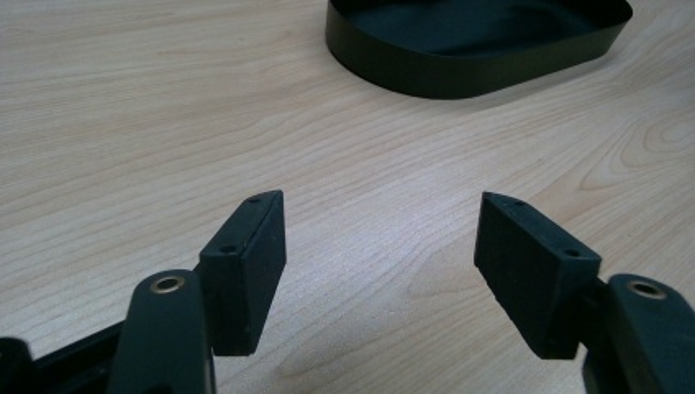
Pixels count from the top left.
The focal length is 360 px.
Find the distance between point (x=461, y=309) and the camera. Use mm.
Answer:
The depth is 146mm.
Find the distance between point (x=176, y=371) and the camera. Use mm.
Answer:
The depth is 49mm.
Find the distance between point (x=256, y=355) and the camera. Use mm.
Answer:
The depth is 127mm.
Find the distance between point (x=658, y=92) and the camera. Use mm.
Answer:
The depth is 284mm.
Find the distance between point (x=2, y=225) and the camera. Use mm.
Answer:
The depth is 149mm.
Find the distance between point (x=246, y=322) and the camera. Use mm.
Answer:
The depth is 73mm.
